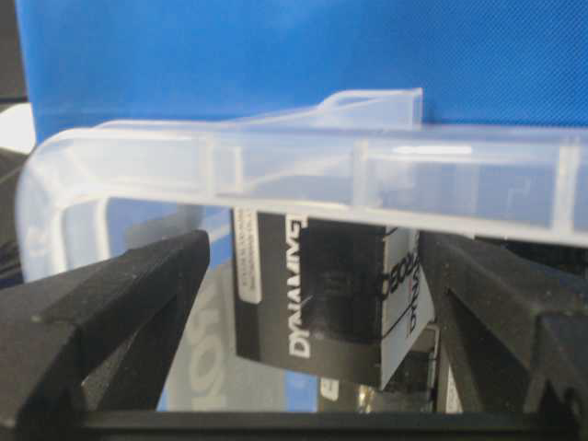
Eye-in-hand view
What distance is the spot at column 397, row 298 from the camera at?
17.2 cm.
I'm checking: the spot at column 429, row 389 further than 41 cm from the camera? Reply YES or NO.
NO.
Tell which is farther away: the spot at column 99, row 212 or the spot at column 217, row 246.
The spot at column 217, row 246.
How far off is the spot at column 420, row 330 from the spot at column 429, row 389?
3.9 cm.
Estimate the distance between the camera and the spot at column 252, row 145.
11.1 cm.
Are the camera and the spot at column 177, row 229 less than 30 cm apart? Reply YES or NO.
YES.
